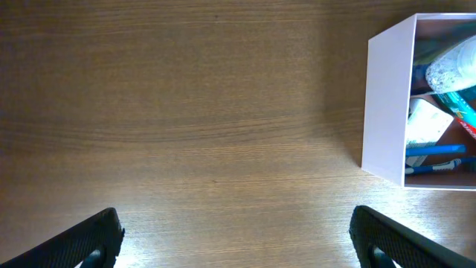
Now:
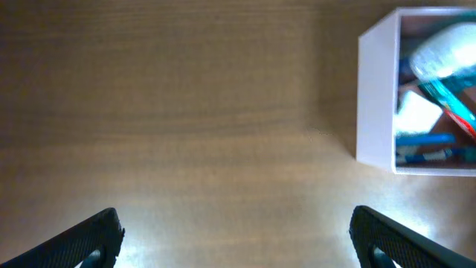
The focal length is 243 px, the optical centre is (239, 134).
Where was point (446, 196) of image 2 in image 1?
[452, 205]
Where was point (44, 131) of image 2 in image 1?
[34, 138]
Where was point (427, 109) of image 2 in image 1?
[437, 116]
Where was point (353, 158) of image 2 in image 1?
[358, 166]
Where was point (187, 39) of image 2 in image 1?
[184, 40]
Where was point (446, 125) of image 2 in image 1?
[456, 133]
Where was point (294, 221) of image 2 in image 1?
[297, 230]
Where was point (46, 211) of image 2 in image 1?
[40, 220]
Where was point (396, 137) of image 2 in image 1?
[406, 147]
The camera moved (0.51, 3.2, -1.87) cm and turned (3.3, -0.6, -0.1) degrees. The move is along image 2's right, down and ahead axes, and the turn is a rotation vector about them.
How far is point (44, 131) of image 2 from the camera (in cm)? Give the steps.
Match in image 1: (34, 138)
Lens distortion: small
Corrected for the turn = (34, 138) rotated by (-3.3, 0.6, 0.1) degrees = (38, 152)
Parallax in y = 152 - 131 = 21 px
Pixels from centre = 152 - 134 = 18 px
Depth = (focal length * move down - pixels from centre * move ahead) / parallax = (243 * 3.2 - 18 * (-1.87)) / 21 = (777.6 - (-33.66)) / 21 = 811.26 / 21 = 38.6 cm
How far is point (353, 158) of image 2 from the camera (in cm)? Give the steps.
Match in image 1: (358, 166)
Lens distortion: small
Corrected for the turn = (358, 166) rotated by (-3.3, 0.6, 0.1) degrees = (362, 181)
Parallax in y = 181 - 158 = 23 px
Pixels from centre = 181 - 134 = 47 px
Depth = (focal length * move down - pixels from centre * move ahead) / parallax = (243 * 3.2 - 47 * (-1.87)) / 23 = (777.6 - (-87.89)) / 23 = 865.49 / 23 = 37.6 cm
